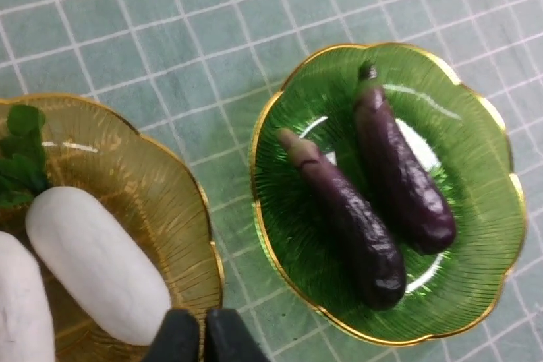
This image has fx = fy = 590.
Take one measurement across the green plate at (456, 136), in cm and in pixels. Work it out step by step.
Real size ~ 24.3 cm
Opposite edges: (350, 44), (420, 342)
Apparent size = sqrt((420 - 350)**2 + (342 - 44)**2) = 306 px
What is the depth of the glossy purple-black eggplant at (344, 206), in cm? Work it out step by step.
Real size ~ 13.9 cm
Opposite edges: (310, 141), (395, 304)
Apparent size = sqrt((395 - 310)**2 + (304 - 141)**2) = 184 px
Depth = focal length * real size / apparent size = 590 * 13.9 / 184 = 44.6 cm
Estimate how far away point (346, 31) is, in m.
0.545
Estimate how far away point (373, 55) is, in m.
0.504
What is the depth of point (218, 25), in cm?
50.7
